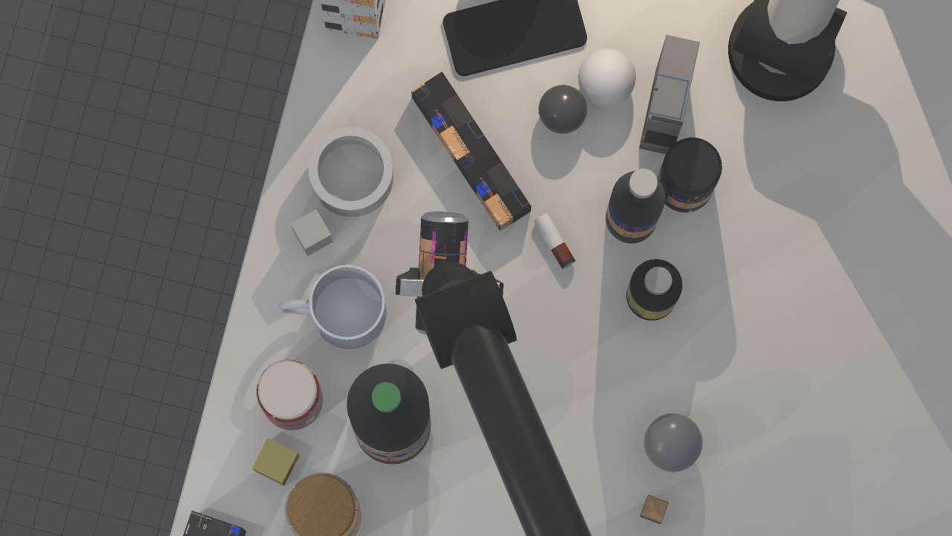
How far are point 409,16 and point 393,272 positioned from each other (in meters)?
0.303

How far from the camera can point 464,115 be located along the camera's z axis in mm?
3474

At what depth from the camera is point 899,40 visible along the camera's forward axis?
11.577ft

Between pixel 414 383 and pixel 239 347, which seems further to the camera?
pixel 239 347

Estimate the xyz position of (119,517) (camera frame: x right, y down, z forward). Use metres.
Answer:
(-0.501, 0.351, 4.246)

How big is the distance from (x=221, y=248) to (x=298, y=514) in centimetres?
105.4

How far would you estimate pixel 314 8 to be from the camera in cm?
353.0

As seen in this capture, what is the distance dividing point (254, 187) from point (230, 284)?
143 mm

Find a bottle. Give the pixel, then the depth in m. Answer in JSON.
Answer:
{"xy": [654, 289], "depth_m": 3.361}

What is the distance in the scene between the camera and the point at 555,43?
3.517 meters

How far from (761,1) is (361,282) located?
0.559 m

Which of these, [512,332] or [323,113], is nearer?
[512,332]

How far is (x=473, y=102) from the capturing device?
11.530 ft

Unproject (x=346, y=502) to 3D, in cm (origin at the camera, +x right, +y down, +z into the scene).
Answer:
(-14.2, 25.6, 331.0)

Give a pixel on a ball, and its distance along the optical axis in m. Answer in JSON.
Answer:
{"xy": [673, 442], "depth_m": 3.389}

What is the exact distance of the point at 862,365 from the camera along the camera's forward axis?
3471 millimetres

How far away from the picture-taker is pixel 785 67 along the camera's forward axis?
3.405 meters

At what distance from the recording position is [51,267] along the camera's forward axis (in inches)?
169.24
